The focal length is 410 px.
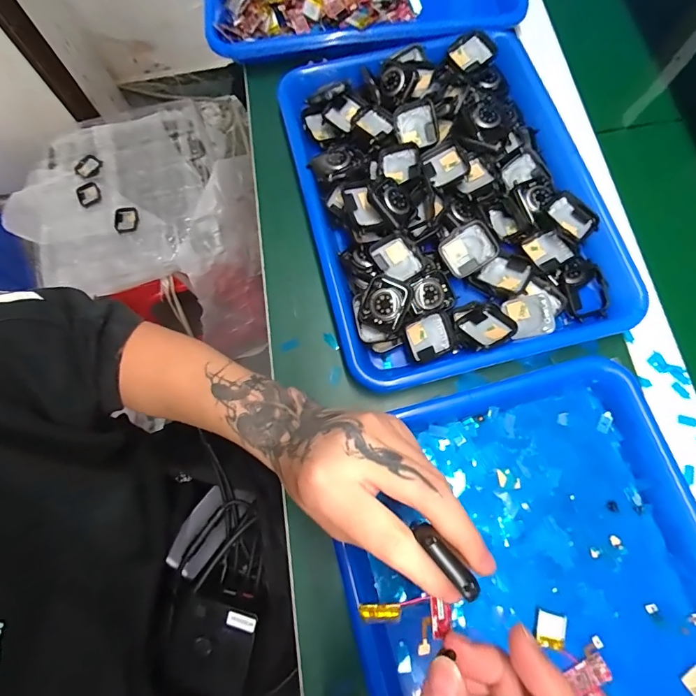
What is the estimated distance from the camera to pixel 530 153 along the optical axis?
14.34 inches

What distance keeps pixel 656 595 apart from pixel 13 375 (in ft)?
1.525

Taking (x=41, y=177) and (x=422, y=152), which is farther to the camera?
(x=41, y=177)

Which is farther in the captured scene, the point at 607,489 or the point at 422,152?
the point at 422,152

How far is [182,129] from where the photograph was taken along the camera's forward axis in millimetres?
756

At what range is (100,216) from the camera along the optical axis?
27.59 inches

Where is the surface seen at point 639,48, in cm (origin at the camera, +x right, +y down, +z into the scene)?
(51.1, -52.6, 71.2)

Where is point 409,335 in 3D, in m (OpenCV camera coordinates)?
(0.051, -0.011, 0.332)

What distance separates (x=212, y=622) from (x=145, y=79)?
148.2cm

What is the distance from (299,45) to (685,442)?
19.77 inches

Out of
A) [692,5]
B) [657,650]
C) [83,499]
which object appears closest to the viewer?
[657,650]

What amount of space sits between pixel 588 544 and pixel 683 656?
3.49 inches

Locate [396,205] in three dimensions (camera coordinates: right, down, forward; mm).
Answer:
(40, -117, 331)

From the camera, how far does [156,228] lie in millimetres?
699

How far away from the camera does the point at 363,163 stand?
1.196 ft

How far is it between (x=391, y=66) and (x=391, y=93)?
2.6cm

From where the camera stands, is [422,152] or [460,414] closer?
[460,414]

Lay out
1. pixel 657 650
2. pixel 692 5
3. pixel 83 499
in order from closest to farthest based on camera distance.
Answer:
1. pixel 657 650
2. pixel 83 499
3. pixel 692 5

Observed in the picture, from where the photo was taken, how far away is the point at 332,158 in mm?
359

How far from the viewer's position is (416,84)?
0.382 m

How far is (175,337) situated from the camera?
0.339 m

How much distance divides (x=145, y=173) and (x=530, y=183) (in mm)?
673

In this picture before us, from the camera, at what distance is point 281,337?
13.91 inches
